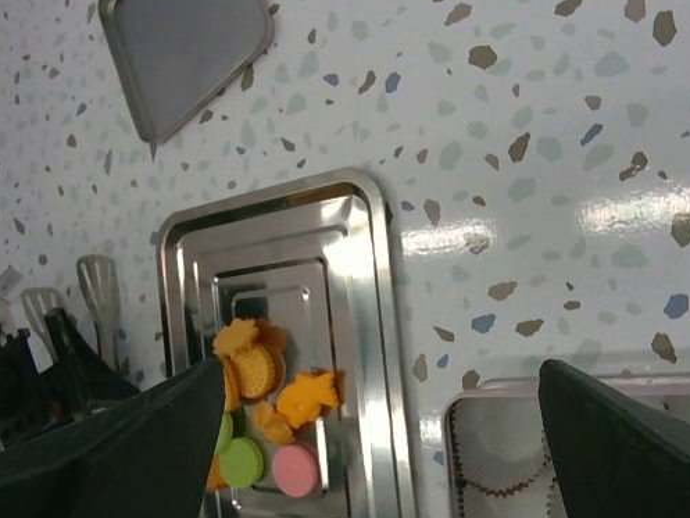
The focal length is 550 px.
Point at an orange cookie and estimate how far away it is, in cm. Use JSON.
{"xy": [256, 367], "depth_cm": 46.7}
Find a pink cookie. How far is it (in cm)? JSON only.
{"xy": [296, 468], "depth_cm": 45.7}
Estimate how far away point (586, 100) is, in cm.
34.1
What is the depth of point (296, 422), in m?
0.444
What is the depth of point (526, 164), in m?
0.361
